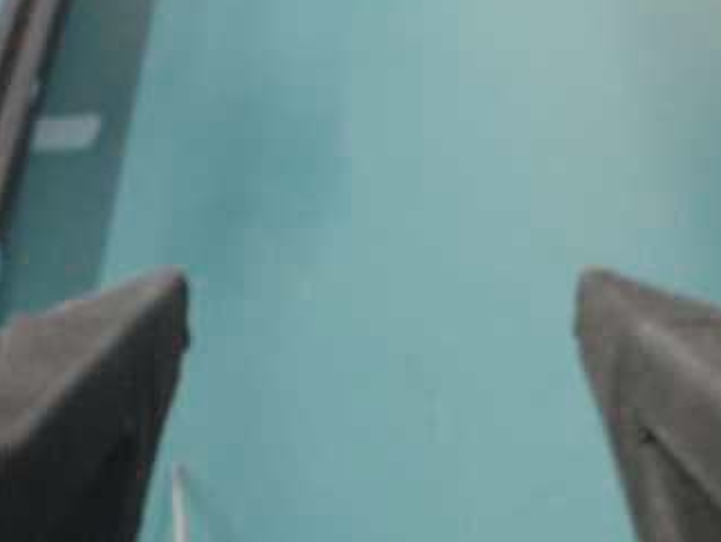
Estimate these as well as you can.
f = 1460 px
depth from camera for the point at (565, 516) 409 millimetres or so.
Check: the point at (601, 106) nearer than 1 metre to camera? Yes.
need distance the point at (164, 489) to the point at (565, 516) approx 112 millimetres
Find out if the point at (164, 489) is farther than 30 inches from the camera No.
